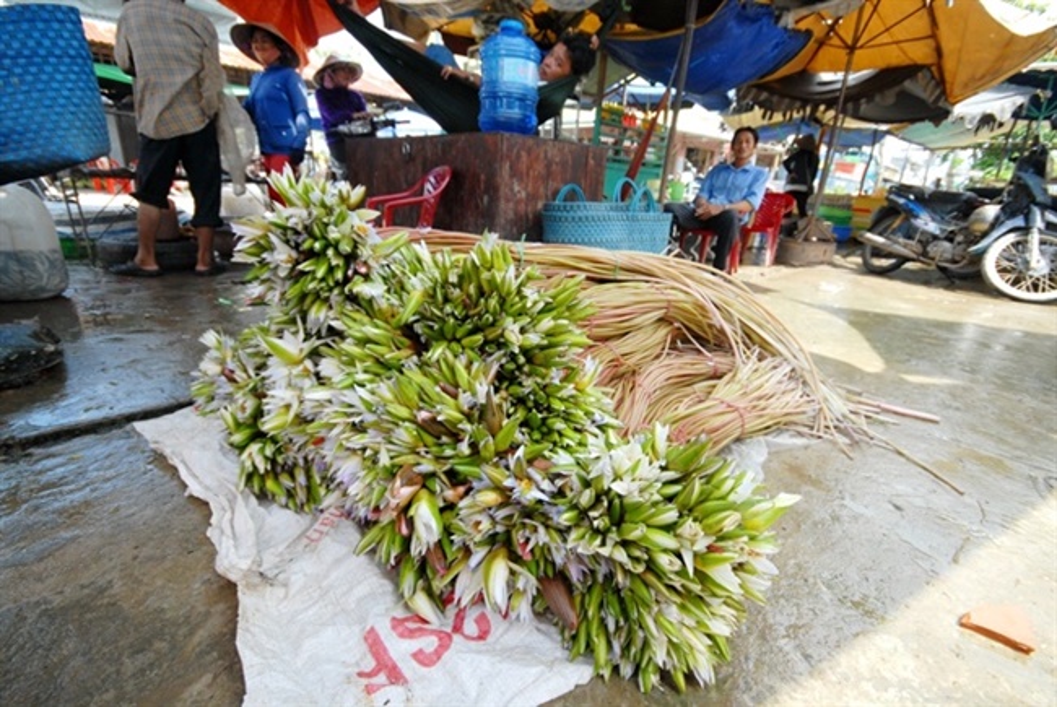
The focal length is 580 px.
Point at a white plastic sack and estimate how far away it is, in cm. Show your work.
Location: (236, 140)
Edge pixels: (230, 95), (241, 194)
Apparent size = sqrt((241 - 230)^2 + (194 - 95)^2) = 100 px
True size: about 57.7 cm
Depth = focal length * true size / apparent size = 580 * 57.7 / 100 = 334.7 cm
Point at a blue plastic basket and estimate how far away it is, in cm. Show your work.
Location: (587, 220)
Edge pixels: (542, 220), (626, 218)
Apparent size = sqrt((626 - 542)^2 + (220 - 218)^2) = 84 px
True size: about 32.6 cm
Depth = focal length * true size / apparent size = 580 * 32.6 / 84 = 225.1 cm
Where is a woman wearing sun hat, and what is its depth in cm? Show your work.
Location: (275, 98)
Edge pixels: (260, 25), (280, 202)
Apparent size = sqrt((280 - 260)^2 + (202 - 25)^2) = 178 px
True size: about 113.0 cm
Depth = focal length * true size / apparent size = 580 * 113.0 / 178 = 368.2 cm
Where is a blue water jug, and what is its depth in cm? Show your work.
Location: (509, 82)
Edge pixels: (508, 132), (511, 20)
Apparent size = sqrt((511 - 508)^2 + (132 - 20)^2) = 112 px
True size: about 46.7 cm
Depth = focal length * true size / apparent size = 580 * 46.7 / 112 = 241.8 cm
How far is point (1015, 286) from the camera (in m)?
4.925
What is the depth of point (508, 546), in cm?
125.3
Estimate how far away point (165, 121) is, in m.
3.130
